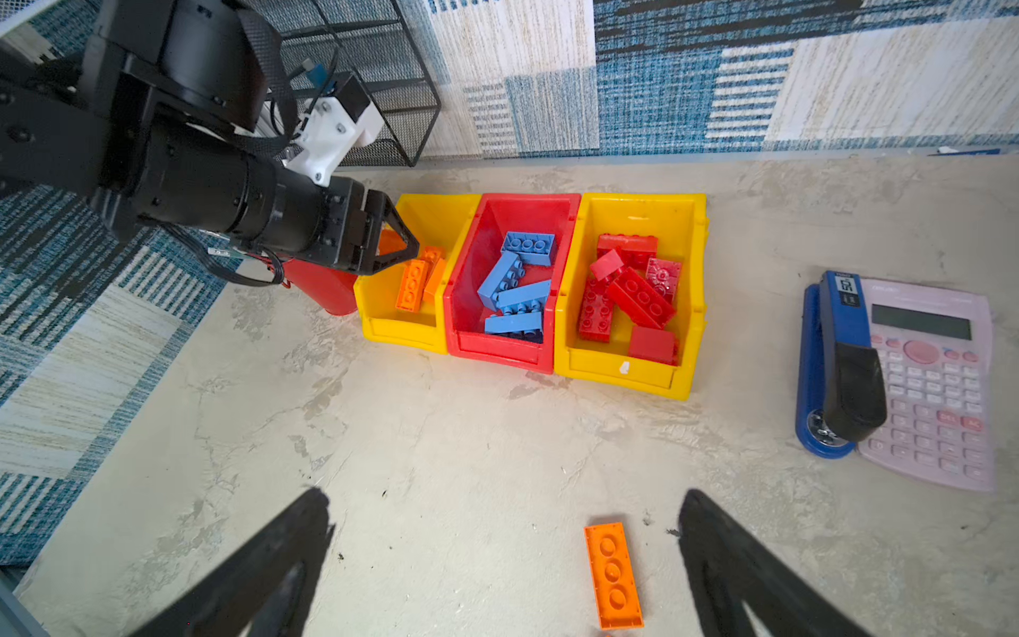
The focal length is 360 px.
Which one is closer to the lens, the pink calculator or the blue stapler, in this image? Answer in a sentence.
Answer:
Measured from the camera, the closer of the pink calculator and the blue stapler is the blue stapler.
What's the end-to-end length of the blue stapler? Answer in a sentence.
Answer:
In the real world, the longest dimension of the blue stapler is about 14.7 centimetres.
